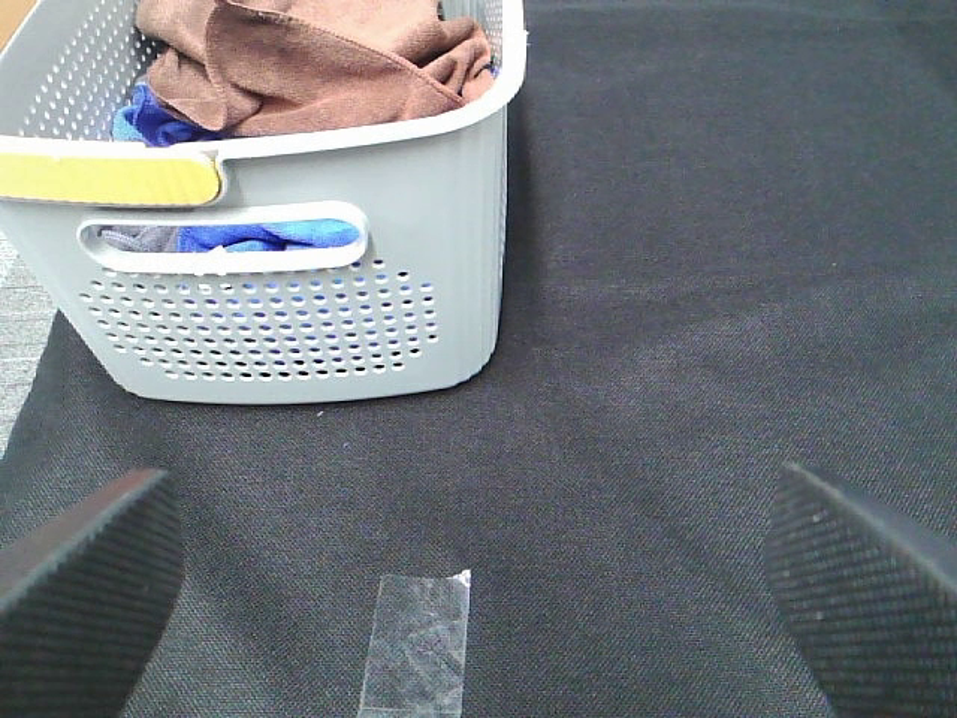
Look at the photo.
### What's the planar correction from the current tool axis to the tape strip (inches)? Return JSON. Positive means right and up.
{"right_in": -0.9, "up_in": -7.4}

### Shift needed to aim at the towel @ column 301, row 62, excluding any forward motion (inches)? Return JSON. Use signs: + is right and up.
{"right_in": -4.1, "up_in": 2.5}

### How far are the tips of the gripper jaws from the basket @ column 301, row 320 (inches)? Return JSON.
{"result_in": 10.2}

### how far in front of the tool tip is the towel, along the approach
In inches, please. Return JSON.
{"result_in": 15.4}

